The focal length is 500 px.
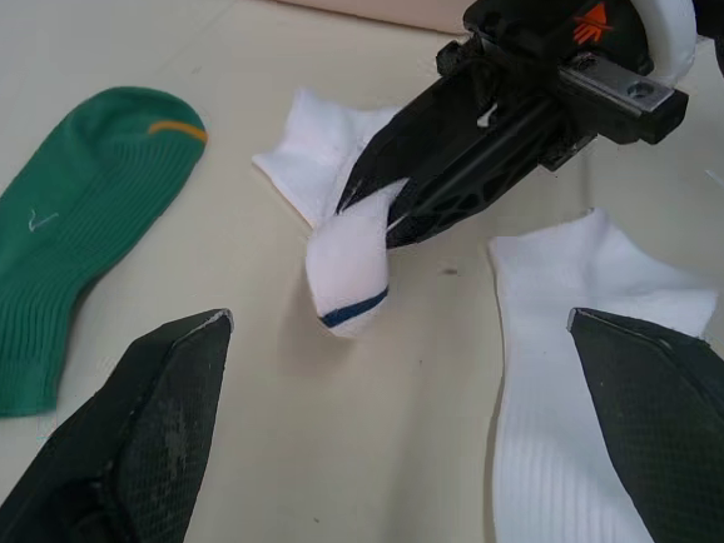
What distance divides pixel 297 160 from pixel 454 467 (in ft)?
0.62

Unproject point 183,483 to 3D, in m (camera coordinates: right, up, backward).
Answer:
(-0.026, -0.031, -0.072)

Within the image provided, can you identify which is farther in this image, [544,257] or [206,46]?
[206,46]

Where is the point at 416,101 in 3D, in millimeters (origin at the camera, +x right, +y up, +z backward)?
(20, 64, -187)

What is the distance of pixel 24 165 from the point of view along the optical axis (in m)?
0.28

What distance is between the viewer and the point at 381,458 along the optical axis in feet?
0.61

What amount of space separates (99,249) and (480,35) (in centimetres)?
19.5

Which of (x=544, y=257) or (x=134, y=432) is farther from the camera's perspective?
(x=544, y=257)

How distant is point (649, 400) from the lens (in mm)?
75

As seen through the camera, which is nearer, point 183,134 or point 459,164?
point 459,164

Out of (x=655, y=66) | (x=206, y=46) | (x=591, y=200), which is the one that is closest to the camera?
(x=655, y=66)

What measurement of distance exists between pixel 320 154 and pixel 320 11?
0.589 ft

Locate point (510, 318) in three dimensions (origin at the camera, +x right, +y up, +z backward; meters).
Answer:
(0.067, -0.021, -0.225)

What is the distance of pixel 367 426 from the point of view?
19.4cm

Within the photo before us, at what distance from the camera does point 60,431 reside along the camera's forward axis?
6.1cm

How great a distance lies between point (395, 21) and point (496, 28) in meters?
0.26

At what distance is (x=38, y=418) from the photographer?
0.19 metres

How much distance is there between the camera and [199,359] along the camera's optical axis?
0.269 feet

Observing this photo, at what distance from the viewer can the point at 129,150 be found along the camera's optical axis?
27.8 centimetres

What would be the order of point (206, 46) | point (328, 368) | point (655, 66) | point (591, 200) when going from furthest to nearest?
1. point (206, 46)
2. point (591, 200)
3. point (328, 368)
4. point (655, 66)

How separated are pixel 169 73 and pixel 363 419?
0.28m

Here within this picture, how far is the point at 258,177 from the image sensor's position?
0.937 ft

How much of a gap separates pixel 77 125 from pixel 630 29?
27.3 cm
